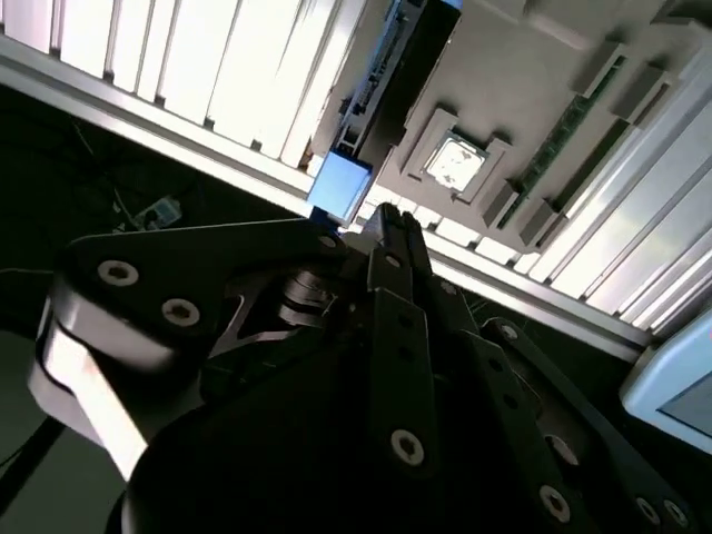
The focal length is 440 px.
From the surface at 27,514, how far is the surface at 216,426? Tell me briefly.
Straight-line distance, the surface at 27,514 to the surface at 216,426: 144.2 cm.

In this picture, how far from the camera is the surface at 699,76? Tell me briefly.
The camera sees the surface at 699,76 at a depth of 30.2 cm.

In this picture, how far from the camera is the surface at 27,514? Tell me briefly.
Looking through the camera, the surface at 27,514 is about 109.7 cm away.

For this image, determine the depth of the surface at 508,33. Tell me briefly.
From where the picture was taken, the surface at 508,33 is about 29.0 cm away.

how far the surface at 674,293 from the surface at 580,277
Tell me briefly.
As the crow flies, the surface at 674,293 to the surface at 580,277 is 8.9 cm.

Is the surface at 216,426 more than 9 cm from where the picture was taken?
no

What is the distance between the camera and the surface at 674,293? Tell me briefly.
Seen from the camera, the surface at 674,293 lies at a depth of 39.3 cm.

